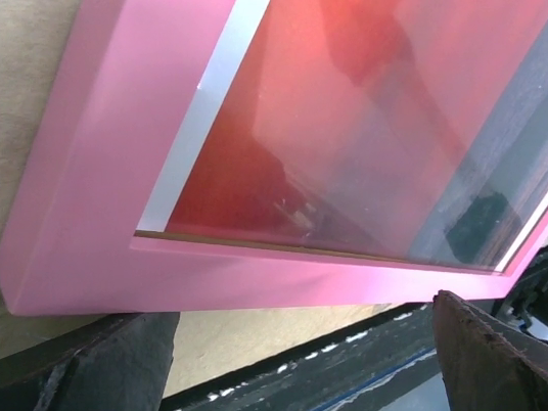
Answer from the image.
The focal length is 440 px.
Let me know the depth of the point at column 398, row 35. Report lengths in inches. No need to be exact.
6 inches

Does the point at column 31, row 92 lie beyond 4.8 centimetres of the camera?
yes

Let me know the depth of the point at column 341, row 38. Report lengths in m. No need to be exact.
0.13 metres

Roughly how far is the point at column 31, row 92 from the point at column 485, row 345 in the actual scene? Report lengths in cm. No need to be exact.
11 centimetres

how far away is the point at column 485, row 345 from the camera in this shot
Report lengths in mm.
92 millimetres

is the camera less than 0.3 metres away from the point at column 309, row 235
yes

